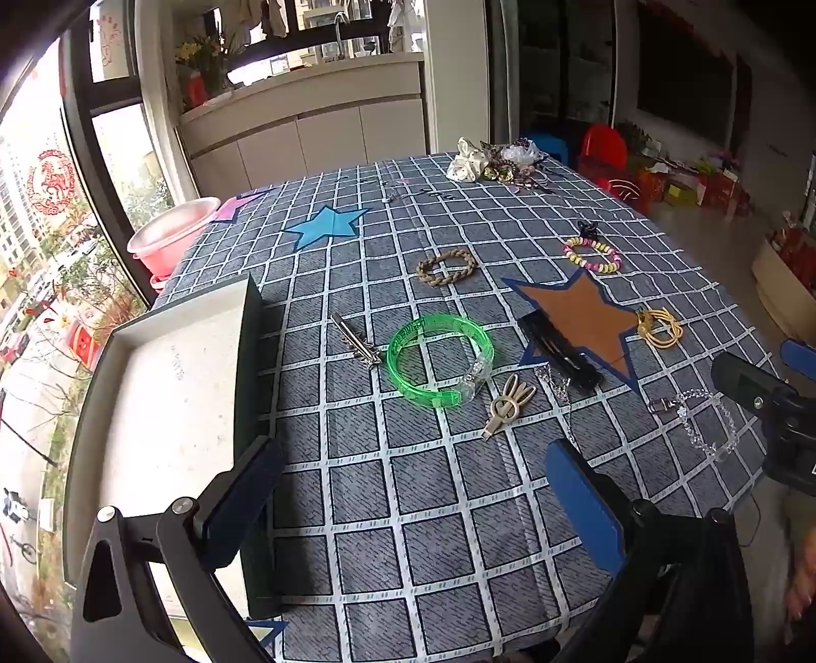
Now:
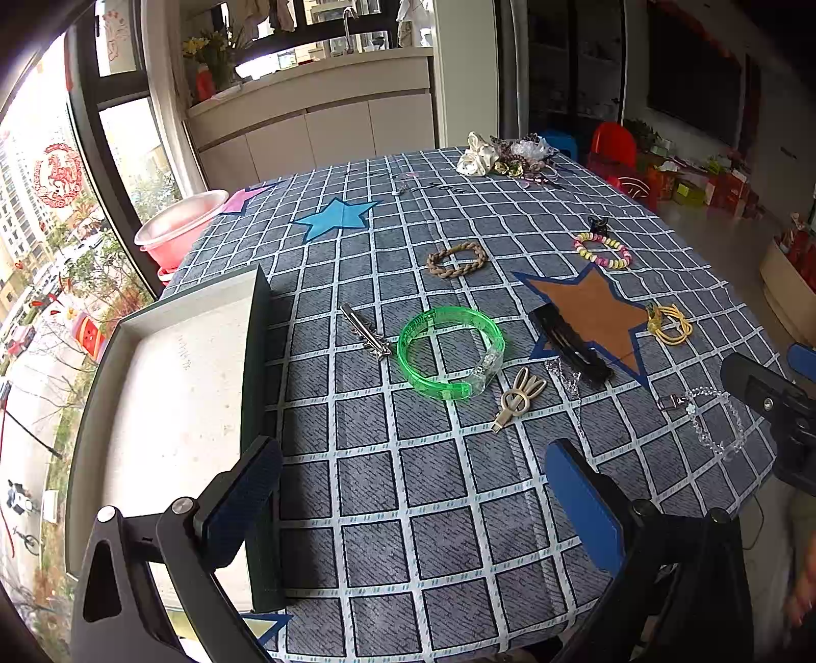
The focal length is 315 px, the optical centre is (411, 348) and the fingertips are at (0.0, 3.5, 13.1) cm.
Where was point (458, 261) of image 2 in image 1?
[447, 268]
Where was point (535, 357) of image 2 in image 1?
[525, 363]
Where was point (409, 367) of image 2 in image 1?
[399, 376]
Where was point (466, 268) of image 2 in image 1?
[456, 275]
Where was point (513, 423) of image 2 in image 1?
[503, 430]
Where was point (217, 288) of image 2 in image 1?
[209, 298]
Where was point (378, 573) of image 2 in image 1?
[371, 580]
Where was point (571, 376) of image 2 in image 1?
[561, 382]
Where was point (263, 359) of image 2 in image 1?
[255, 369]
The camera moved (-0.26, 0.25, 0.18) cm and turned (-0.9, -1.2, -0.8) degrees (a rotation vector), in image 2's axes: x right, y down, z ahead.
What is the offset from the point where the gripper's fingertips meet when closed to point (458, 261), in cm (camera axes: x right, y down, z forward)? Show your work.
Match in image 1: (447, 268)
Lens distortion: small
With the camera's turn undone = (447, 268) rotated by (0.9, 1.2, 0.8) degrees = (455, 263)
Shift in x = 455 - 458 = -3 px, too small to triangulate
Estimated depth ≈ 30.0 cm
Right of the camera ≈ 4.5 cm
Down from the camera ≈ -8.6 cm
Offset = (right, down, depth) - fingertips = (4.5, -8.6, 30.0) - (0.0, 3.5, 13.1) = (4.5, -12.1, 16.9) cm
If I closed now, would that point be between the fingertips? no
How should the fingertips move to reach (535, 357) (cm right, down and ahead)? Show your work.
Match in image 1: (525, 363)
Lens distortion: small
With the camera's turn undone = (525, 363) rotated by (0.9, 1.2, 0.8) degrees = (532, 360)
Shift in x = 532 - 535 = -3 px, too small to triangulate
Estimated depth ≈ 21.9 cm
Right of the camera ≈ 9.1 cm
Down from the camera ≈ 0.6 cm
Offset = (right, down, depth) - fingertips = (9.1, 0.6, 21.9) - (0.0, 3.5, 13.1) = (9.1, -2.9, 8.8) cm
If I closed now, would that point be between the fingertips? no
